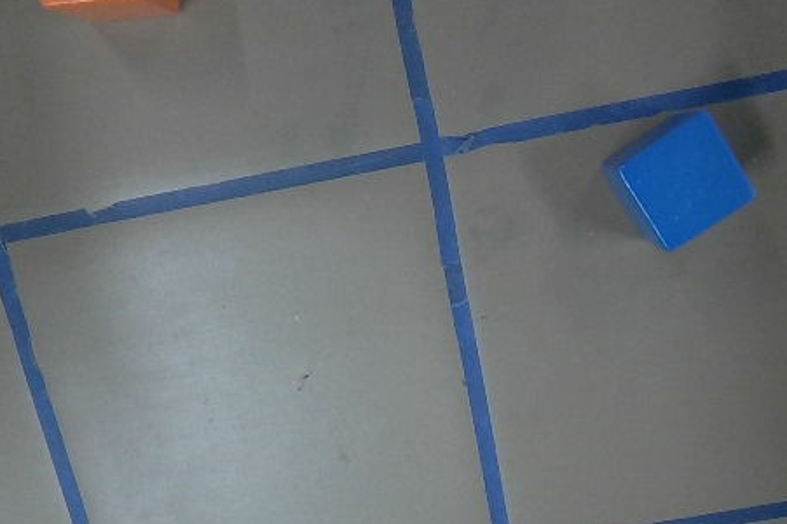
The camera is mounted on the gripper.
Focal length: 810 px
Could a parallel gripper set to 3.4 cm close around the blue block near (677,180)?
nope
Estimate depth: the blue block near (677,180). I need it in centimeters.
38.3
